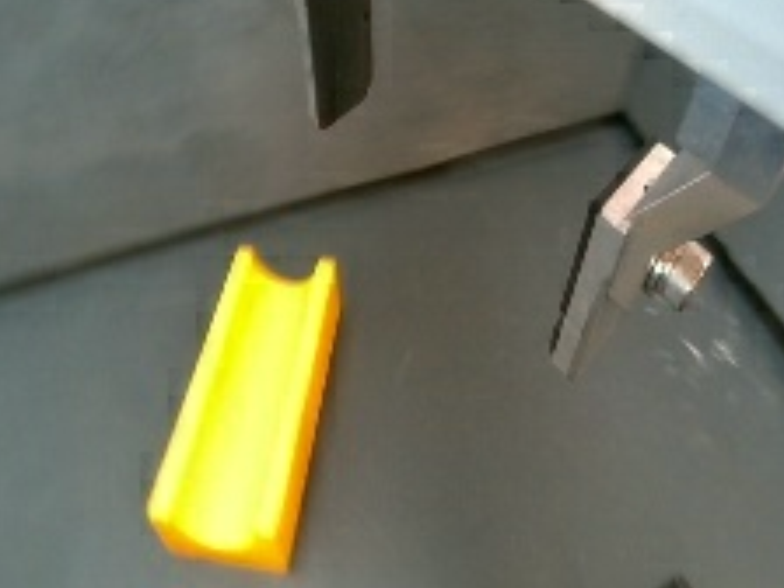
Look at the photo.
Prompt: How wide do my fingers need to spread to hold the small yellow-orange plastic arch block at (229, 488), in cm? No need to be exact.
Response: 5

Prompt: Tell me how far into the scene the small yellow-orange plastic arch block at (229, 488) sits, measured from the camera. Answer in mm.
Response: 214

